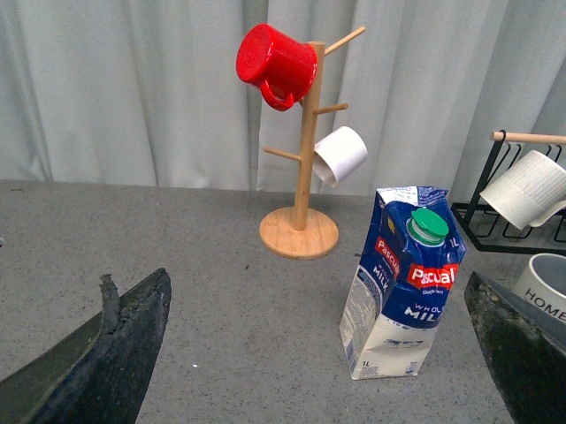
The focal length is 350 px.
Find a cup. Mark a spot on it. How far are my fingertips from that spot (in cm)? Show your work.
Where the fingertips would meet: at (318, 281), depth ≈ 10.2 cm
Cup: at (527, 194), depth ≈ 50.8 cm
Forward = object depth - fingertip depth = 50.8 - 10.2 = 40.6 cm
Right of the fingertips ≈ 34.6 cm
Down from the fingertips ≈ -5.2 cm
Straight-line distance = sqrt(forward^2 + right^2 + down^2) = sqrt(40.6^2 + 34.6^2 + (-5.2)^2) = 53.6 cm
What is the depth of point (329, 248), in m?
0.55
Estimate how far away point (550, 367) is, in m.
0.07
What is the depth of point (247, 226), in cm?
60.1
